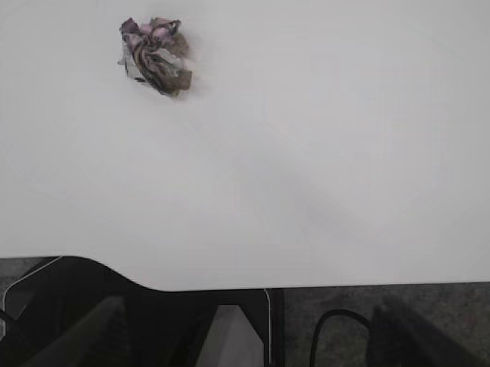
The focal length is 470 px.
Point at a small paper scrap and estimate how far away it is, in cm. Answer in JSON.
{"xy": [156, 50], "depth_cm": 25.8}
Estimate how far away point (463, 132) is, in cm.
27.1
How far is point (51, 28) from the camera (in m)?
0.28
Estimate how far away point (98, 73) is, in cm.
28.3
